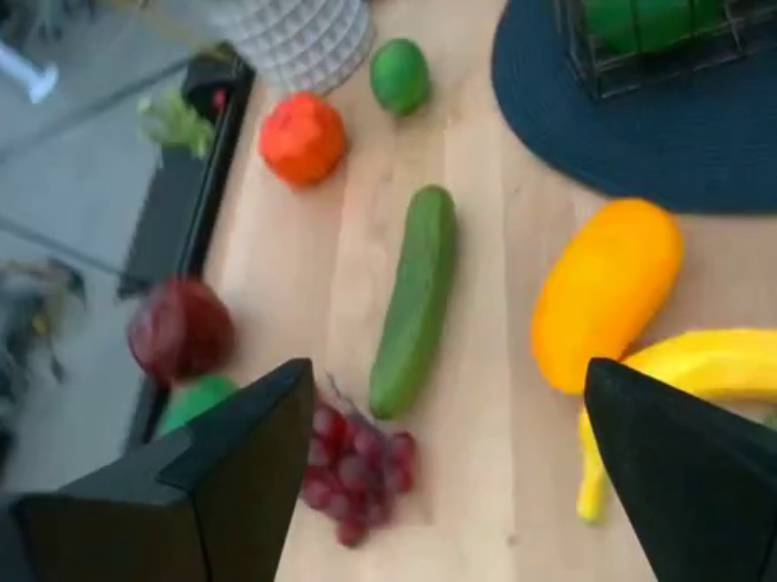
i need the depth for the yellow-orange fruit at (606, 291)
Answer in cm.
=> 25.7 cm
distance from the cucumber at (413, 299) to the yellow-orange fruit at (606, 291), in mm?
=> 118 mm
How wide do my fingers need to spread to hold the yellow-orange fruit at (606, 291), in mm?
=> 54 mm
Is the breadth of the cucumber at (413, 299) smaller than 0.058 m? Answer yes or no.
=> yes
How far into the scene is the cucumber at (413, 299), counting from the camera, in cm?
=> 33.0 cm
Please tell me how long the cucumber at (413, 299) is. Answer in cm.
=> 15.9 cm
